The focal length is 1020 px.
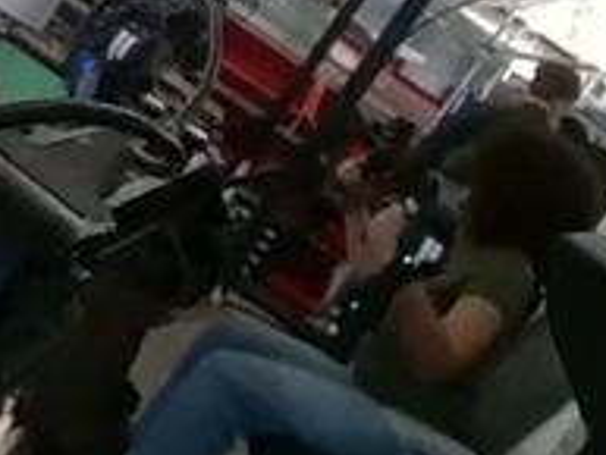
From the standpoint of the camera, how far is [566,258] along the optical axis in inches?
4.42

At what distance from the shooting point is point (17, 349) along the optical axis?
0.907 feet

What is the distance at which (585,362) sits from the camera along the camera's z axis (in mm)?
108

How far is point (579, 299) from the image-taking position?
0.11 meters
